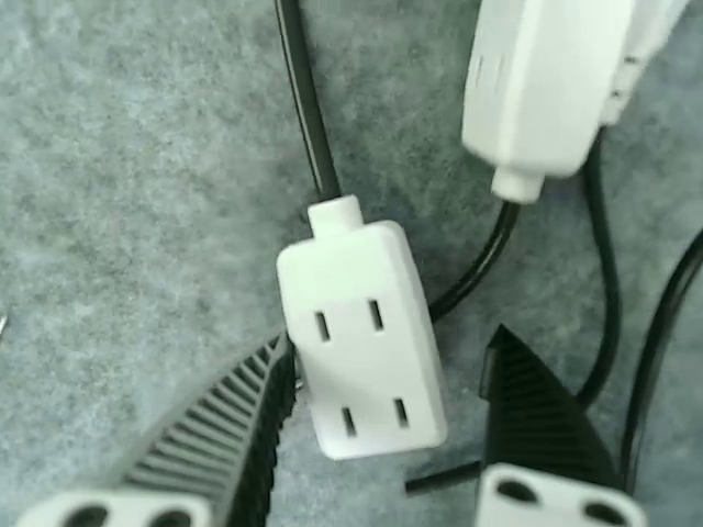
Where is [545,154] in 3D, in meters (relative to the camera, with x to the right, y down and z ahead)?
(0.033, -0.017, 0.081)

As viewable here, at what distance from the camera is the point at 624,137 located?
0.347 ft

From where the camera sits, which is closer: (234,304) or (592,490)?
(592,490)

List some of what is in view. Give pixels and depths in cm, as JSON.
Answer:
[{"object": "white socket", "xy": [357, 363], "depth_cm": 9.9}]

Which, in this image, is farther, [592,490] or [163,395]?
[163,395]

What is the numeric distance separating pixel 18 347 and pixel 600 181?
140 mm

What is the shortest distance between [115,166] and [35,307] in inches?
1.61

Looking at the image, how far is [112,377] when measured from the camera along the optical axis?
123 mm

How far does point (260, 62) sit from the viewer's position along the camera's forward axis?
0.337 feet

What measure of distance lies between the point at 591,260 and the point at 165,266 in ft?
0.318

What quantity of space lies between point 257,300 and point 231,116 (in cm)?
4.1

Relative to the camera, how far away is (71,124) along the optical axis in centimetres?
10.8

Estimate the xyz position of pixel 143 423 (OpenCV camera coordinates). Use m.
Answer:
(-0.049, 0.041, 0.125)

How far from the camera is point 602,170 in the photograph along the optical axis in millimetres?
107

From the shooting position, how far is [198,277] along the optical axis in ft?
0.378

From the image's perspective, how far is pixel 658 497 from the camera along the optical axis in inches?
5.25

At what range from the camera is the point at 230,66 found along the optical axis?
0.339 ft
